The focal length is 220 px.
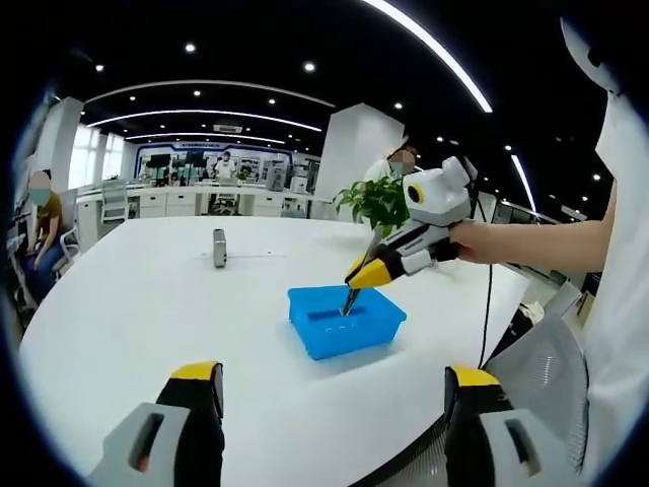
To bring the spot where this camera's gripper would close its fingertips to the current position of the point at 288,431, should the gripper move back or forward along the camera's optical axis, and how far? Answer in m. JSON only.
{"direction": "forward", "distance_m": 0.048}

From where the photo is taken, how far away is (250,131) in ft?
14.27

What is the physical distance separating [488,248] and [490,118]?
3.19 meters

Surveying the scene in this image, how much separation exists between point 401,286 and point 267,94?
4263mm

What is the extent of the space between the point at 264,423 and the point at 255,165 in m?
5.63

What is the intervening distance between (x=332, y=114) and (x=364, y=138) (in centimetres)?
115.2

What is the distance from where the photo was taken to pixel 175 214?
1.93 m

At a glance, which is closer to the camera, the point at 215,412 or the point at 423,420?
the point at 215,412

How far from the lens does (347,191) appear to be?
84.5cm

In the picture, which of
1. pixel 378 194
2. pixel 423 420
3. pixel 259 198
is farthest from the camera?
pixel 259 198

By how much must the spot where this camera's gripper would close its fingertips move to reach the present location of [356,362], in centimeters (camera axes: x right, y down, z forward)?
(2.4, 8.4, 16.6)

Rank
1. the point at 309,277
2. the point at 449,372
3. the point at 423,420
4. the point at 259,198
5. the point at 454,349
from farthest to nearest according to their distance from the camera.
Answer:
the point at 259,198
the point at 309,277
the point at 454,349
the point at 423,420
the point at 449,372

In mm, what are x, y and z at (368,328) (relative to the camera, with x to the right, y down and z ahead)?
(45, 92, 289)

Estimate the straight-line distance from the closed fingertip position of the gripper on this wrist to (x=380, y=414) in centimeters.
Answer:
15.4

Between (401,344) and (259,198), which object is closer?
(401,344)

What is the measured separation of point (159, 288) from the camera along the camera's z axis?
318 millimetres

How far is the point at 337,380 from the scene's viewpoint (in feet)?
0.80

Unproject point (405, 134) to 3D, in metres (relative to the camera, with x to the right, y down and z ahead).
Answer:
(1.247, -2.342, 3.263)

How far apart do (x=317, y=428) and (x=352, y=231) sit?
1013 mm

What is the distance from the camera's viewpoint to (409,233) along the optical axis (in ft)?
0.87

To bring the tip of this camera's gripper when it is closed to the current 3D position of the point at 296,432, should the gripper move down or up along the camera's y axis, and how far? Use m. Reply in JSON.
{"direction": "down", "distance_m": 0.114}

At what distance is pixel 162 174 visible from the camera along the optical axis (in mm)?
3447

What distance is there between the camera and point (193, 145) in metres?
3.93

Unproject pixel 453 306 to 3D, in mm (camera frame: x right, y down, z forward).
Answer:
(312, 118, 503)

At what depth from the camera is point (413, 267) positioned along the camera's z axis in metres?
0.23

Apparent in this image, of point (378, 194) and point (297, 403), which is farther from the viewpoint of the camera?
point (378, 194)

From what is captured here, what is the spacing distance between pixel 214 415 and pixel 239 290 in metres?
0.37
